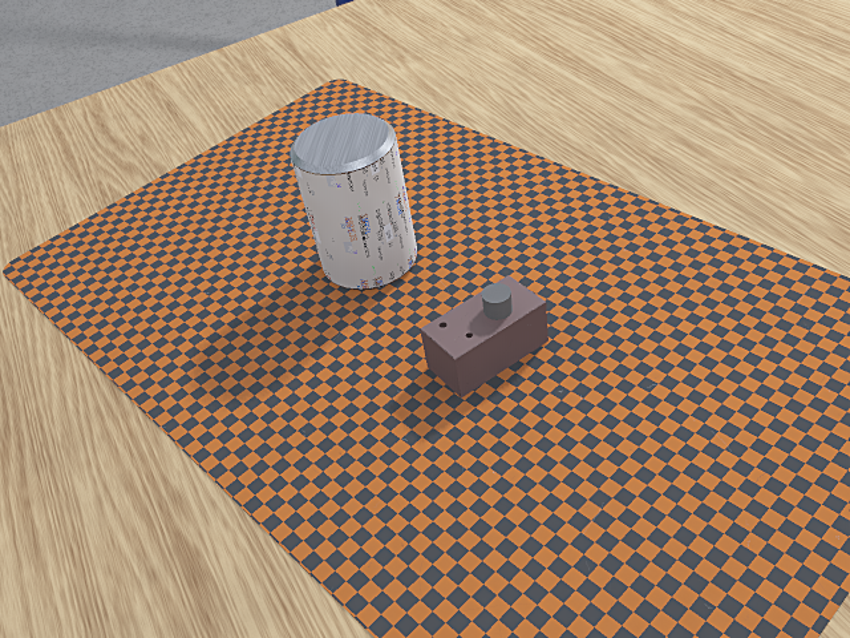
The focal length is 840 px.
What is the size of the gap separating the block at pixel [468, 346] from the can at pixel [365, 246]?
8.4 centimetres.

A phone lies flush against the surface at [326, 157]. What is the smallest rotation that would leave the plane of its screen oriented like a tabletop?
0°.

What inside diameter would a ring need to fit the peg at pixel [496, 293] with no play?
1.9 centimetres.

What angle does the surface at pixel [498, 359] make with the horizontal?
90°.

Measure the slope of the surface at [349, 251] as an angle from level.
90°.

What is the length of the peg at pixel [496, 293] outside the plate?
1.5 centimetres.

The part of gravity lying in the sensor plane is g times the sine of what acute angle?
47°.

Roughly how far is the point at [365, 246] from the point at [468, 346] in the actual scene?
12.2 centimetres.

